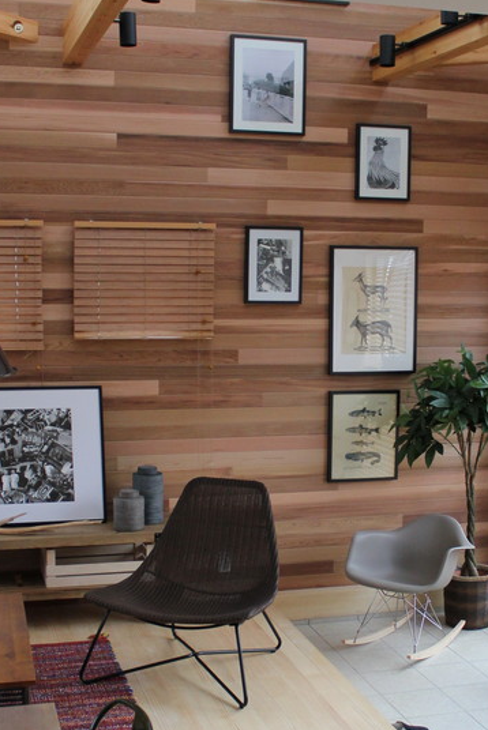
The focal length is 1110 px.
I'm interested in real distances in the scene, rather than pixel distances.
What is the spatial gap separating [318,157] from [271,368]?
3.90ft

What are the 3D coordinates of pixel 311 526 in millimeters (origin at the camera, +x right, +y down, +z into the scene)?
(384, 921, 6305)

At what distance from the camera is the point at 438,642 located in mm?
5846

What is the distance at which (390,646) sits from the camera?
582cm

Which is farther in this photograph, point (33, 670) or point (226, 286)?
point (226, 286)

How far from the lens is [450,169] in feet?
20.9

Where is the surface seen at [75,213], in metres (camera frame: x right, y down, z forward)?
(-0.87, -0.79, 5.84)

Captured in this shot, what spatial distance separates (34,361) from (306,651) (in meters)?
2.04

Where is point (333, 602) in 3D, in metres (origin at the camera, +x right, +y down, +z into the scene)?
(0.51, 1.35, 6.27)

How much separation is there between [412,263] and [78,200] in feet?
6.27

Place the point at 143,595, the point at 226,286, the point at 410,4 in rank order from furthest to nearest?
the point at 226,286, the point at 143,595, the point at 410,4

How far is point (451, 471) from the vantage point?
6.52 metres

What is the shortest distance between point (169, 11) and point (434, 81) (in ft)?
5.07

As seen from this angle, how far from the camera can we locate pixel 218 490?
5.51 m

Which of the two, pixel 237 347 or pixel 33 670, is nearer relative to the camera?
pixel 33 670

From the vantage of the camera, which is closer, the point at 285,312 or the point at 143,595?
the point at 143,595

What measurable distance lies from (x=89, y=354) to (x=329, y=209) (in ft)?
5.09

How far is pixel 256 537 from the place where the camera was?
5407 mm

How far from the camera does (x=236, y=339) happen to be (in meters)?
6.12

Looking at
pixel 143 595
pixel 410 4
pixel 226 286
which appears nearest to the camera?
pixel 410 4

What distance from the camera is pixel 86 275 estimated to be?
19.1ft

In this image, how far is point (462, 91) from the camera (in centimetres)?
637

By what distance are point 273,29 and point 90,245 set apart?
153 cm
